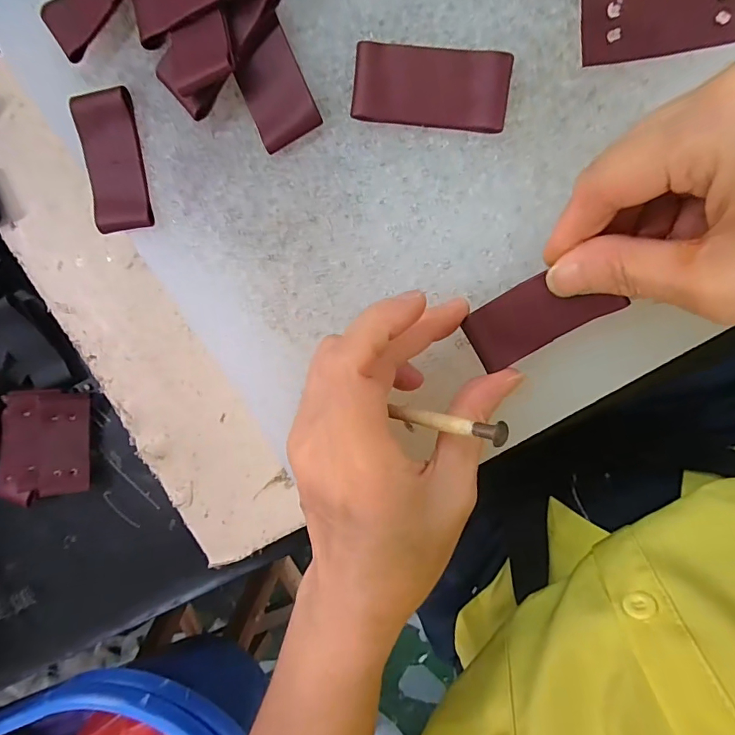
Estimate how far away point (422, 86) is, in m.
0.179
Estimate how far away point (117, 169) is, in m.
0.207
